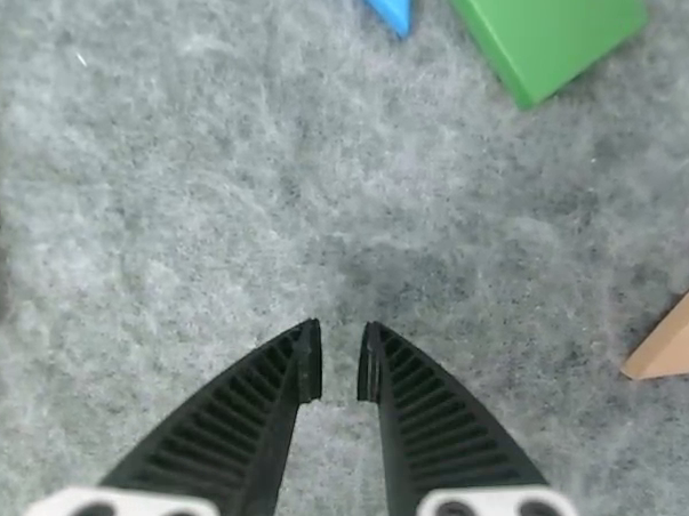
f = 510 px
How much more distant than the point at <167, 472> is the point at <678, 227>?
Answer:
58 mm.
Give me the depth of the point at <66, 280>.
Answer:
133 mm.
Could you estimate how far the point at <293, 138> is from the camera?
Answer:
130 mm.
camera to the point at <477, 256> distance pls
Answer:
136 mm.
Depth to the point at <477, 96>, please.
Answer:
130 mm.
